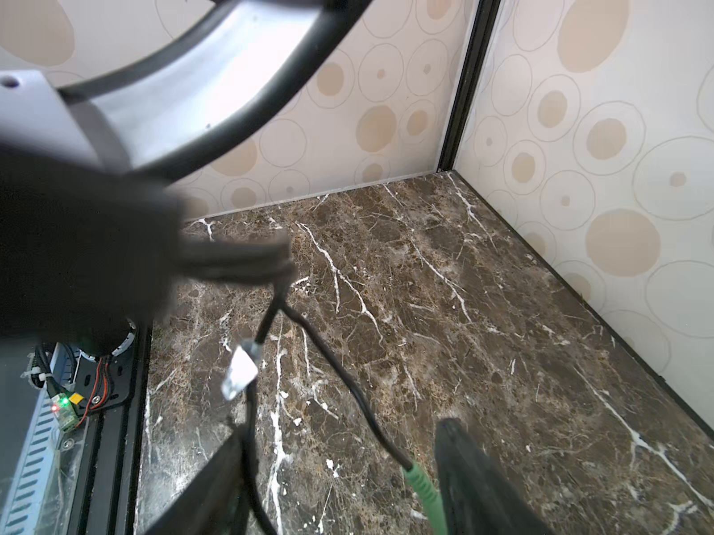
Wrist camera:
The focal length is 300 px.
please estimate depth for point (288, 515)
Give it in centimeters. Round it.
34 cm.

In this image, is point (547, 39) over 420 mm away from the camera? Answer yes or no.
Yes.

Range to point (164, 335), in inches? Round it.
18 in.

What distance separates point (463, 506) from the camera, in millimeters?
76 mm.

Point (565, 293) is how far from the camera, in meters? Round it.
0.56 m.

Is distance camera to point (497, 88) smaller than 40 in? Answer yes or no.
Yes.

